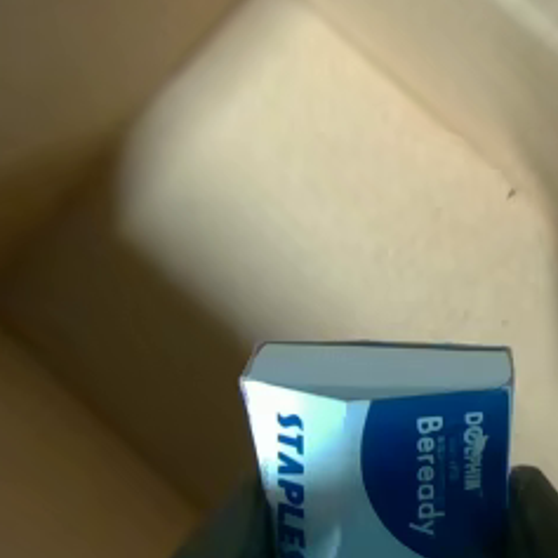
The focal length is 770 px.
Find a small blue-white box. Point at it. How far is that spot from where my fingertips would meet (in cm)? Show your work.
Where the fingertips would meet: at (379, 531), depth ~ 9.5 cm
Small blue-white box: at (380, 417), depth ~ 7.8 cm
Ahead = object depth - fingertip depth = 7.8 - 9.5 = -1.7 cm
Right of the fingertips ~ 0.0 cm
Down from the fingertips ~ -1.8 cm
Straight-line distance = sqrt(ahead**2 + right**2 + down**2) = sqrt((-1.7)**2 + 0.0**2 + (-1.8)**2) = 2.5 cm
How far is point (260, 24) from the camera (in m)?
0.223
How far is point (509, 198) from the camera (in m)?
0.218
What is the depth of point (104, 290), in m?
0.222
